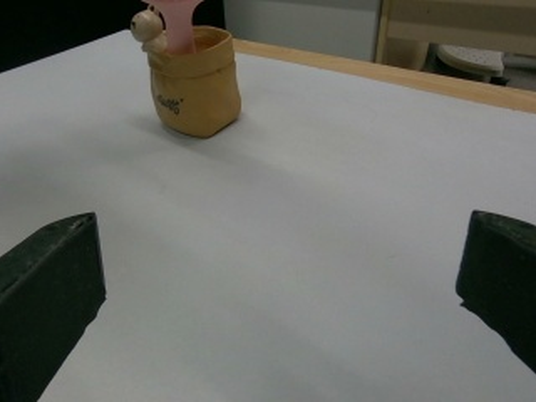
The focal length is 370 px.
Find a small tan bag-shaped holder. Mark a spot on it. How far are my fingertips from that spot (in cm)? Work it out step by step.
Where the fingertips would meet: at (275, 221), depth: about 11.2 cm
Small tan bag-shaped holder: at (195, 81), depth: about 29.9 cm
Forward = object depth - fingertip depth = 29.9 - 11.2 = 18.7 cm
Right of the fingertips: about -5.2 cm
Down from the fingertips: about -10.5 cm
Total distance = sqrt(forward^2 + right^2 + down^2) = sqrt(18.7^2 + (-5.2)^2 + (-10.5)^2) = 22.1 cm
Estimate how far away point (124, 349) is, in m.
0.18
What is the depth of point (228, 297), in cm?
20.0
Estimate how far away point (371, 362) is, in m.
0.17
